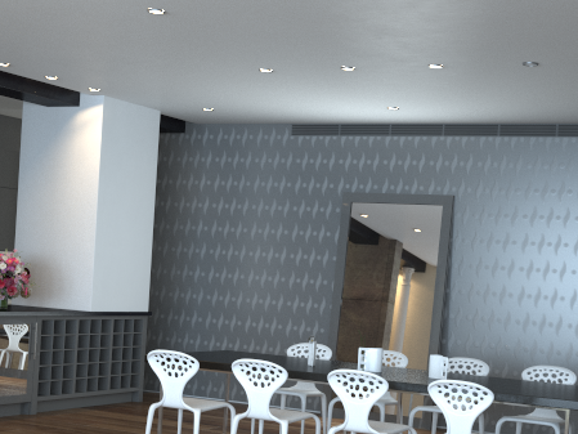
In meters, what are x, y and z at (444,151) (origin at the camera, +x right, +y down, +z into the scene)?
(1.54, -0.64, 11.29)

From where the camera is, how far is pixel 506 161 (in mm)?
10977

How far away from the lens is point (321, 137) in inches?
471

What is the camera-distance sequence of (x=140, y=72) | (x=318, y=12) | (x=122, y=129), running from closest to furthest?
(x=318, y=12)
(x=140, y=72)
(x=122, y=129)

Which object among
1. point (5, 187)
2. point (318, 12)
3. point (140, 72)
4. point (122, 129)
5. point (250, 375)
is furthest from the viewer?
point (5, 187)

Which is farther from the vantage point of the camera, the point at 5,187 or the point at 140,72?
the point at 5,187

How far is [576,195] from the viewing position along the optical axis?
34.9 ft

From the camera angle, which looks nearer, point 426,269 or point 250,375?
point 250,375

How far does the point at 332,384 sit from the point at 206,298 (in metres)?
5.23

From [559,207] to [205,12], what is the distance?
4.80 meters

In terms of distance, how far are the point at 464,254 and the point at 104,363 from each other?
12.1 ft

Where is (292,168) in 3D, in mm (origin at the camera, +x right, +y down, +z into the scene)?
(44, -510, 12091)

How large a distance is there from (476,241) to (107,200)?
3598 mm

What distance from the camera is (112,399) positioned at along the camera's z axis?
11460 millimetres

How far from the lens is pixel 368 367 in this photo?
8428mm

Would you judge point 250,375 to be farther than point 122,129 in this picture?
No

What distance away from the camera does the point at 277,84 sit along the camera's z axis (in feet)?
31.8

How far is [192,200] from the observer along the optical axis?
41.5 feet

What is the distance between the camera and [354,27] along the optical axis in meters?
7.31

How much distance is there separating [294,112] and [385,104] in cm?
122

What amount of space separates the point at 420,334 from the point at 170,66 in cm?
375

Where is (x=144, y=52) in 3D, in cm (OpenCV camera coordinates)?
(-107, -122, 867)

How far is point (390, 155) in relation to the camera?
37.9 feet
